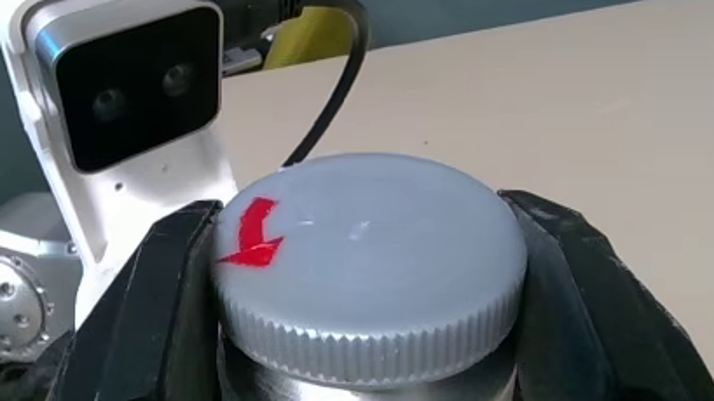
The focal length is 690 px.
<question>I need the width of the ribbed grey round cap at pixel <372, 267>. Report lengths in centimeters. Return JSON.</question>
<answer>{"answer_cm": 4.8}</answer>
